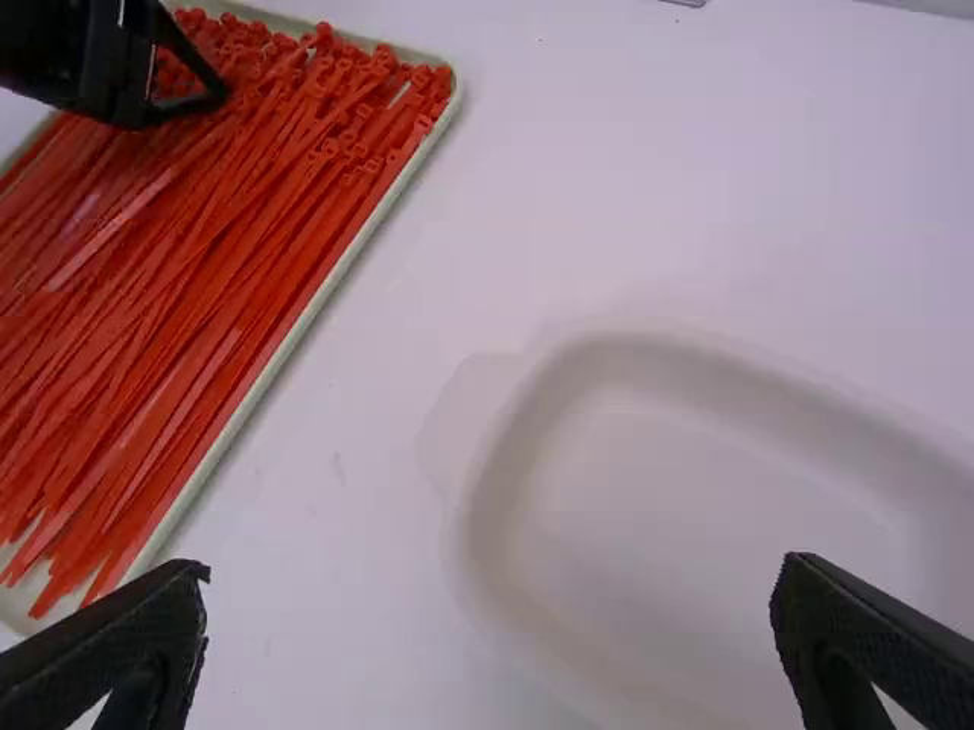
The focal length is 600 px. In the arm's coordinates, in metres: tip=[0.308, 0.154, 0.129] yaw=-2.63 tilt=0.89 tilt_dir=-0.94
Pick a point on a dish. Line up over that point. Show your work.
Dish: pixel (714, 501)
Where the gripper would land: (552, 623)
Offset right in the picture ≈ 0.069 m
Offset up in the picture ≈ 0.046 m
Picture right, in the arm's axes = (cos(yaw), sin(yaw)) = (cos(-2.63), sin(-2.63)) = (-0.872, -0.490)
Picture up, in the arm's axes = (-sin(yaw), cos(yaw)) = (0.490, -0.872)
Move = offset right × picture right + offset up × picture up = 0.069 × (-0.872, -0.490) + 0.046 × (0.490, -0.872) = (-0.038, -0.074) m
Goal = tip + move = (0.308, 0.154) + (-0.038, -0.074) = (0.270, 0.080) m
Distance to move = √((-0.038)² + (-0.074)²) = 0.083 m
Lined up before the move (within 0.02 m)? 0.083 ≥ 0.02, so no
